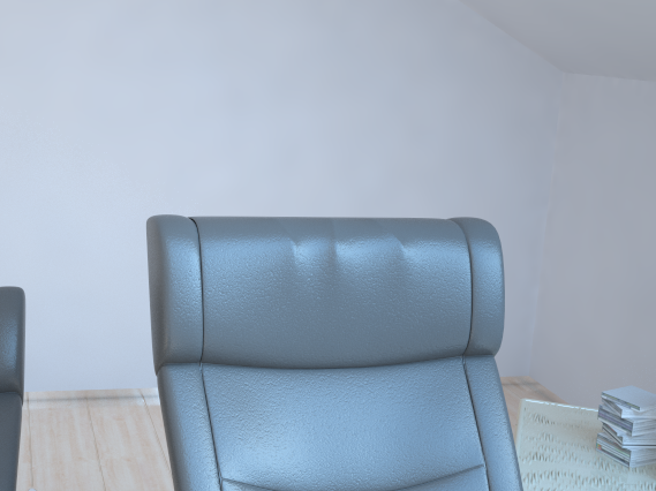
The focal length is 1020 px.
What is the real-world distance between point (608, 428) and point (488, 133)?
205cm

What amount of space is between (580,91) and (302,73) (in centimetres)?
125

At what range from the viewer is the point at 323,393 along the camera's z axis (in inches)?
81.0

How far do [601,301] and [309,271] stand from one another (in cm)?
272

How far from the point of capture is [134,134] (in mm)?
4242

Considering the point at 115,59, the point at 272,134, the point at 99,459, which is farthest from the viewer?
the point at 272,134

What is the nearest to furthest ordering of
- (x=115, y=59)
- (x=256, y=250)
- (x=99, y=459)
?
(x=256, y=250) < (x=99, y=459) < (x=115, y=59)

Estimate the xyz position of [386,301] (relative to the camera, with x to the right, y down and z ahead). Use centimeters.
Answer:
(12, 11, 210)

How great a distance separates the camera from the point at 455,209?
4758 millimetres

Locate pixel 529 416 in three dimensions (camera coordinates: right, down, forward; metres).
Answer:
(0.62, 0.53, 3.19)

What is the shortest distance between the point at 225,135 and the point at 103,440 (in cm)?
137

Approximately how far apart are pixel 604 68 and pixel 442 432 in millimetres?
2681

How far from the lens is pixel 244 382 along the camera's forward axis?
2014mm

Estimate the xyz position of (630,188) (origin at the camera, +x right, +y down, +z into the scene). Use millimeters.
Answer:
(1228, -233, 4274)

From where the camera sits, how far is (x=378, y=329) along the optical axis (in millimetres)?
2096

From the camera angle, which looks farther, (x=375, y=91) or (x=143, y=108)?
(x=375, y=91)

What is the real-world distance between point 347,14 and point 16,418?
260cm

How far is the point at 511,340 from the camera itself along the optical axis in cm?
499

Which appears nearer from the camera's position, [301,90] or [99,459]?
[99,459]

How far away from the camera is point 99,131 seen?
4.20m

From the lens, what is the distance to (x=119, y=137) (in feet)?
13.9

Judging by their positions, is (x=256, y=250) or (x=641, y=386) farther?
(x=641, y=386)

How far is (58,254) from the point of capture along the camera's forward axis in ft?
13.9
